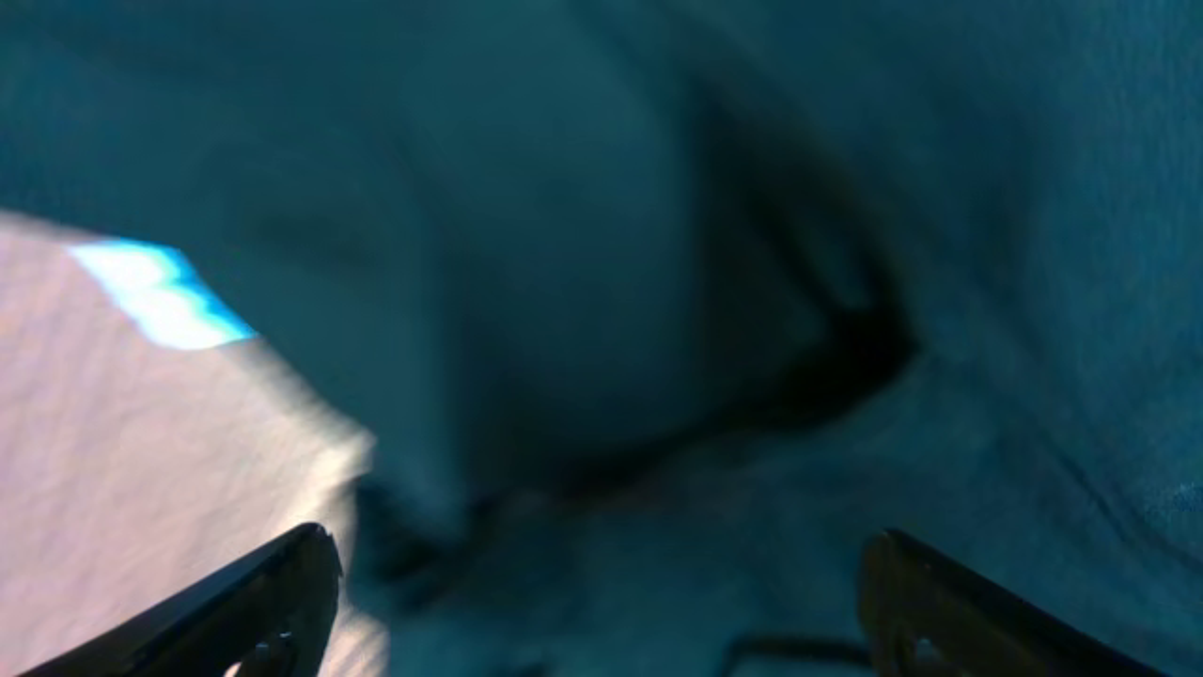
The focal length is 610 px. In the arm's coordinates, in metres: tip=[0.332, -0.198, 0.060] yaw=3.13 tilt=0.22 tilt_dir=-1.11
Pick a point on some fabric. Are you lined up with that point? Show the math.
Fabric: at (406, 166)
Going straight down, the gripper lands at: (620, 422)
Error right in the picture ≈ -0.052 m
Error up in the picture ≈ 0.061 m
Picture right, in the arm's axes = (cos(yaw), sin(yaw)) = (cos(3.13), sin(3.13)) = (-1.000, 0.012)
Picture up, in the arm's axes = (-sin(yaw), cos(yaw)) = (-0.012, -1.000)
Move = error right × picture right + error up × picture up = -0.052 × (-1.000, 0.012) + 0.061 × (-0.012, -1.000) = (0.051, -0.062) m
Goal = tip + move = (0.332, -0.198) + (0.051, -0.062) = (0.383, -0.260) m
Distance to move = √(0.051² + (-0.062)²) = 0.080 m
Lined up (within 0.02 m)? 0.080 ≥ 0.02, so no
